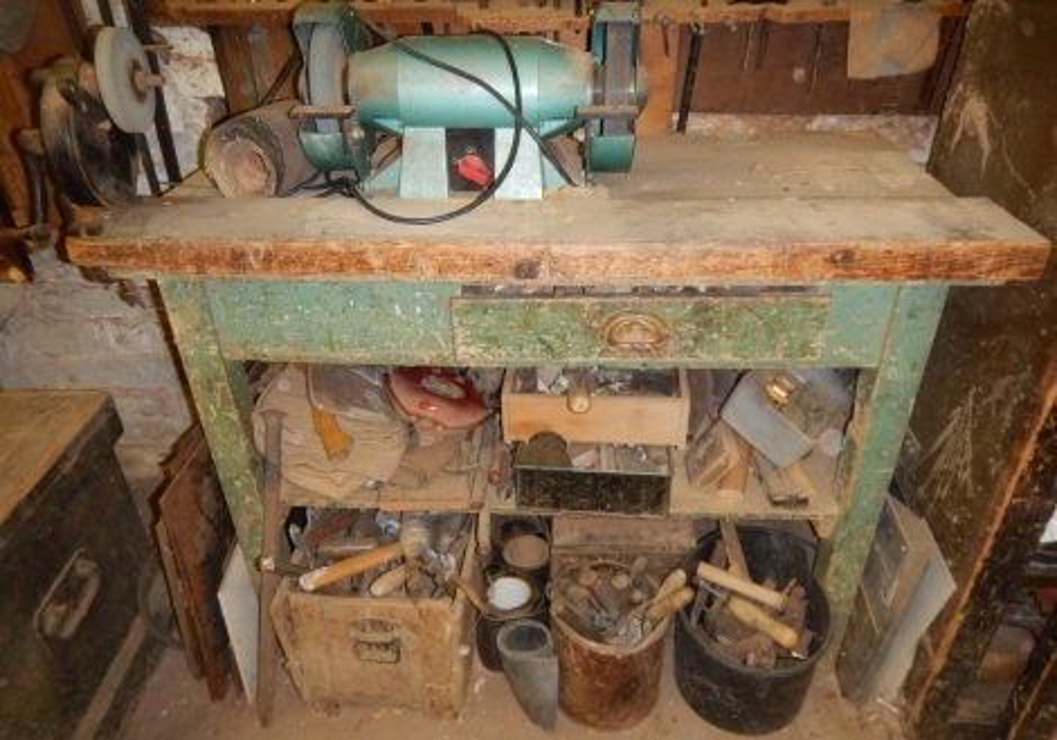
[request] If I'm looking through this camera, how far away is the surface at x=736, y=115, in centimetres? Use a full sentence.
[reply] Measured from the camera, the surface at x=736, y=115 is 181.2 cm away.
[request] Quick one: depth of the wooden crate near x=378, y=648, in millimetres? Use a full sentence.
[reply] The distance from the camera to the wooden crate near x=378, y=648 is 1667 mm.
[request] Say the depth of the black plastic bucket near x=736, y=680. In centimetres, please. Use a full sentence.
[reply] The z-distance from the camera to the black plastic bucket near x=736, y=680 is 162.9 cm.
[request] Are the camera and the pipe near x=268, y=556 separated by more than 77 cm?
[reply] yep
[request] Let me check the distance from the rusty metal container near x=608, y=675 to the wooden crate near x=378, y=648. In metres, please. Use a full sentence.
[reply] A straight line from the rusty metal container near x=608, y=675 to the wooden crate near x=378, y=648 would be 0.388 m long.
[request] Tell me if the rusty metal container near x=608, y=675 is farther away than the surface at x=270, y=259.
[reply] yep
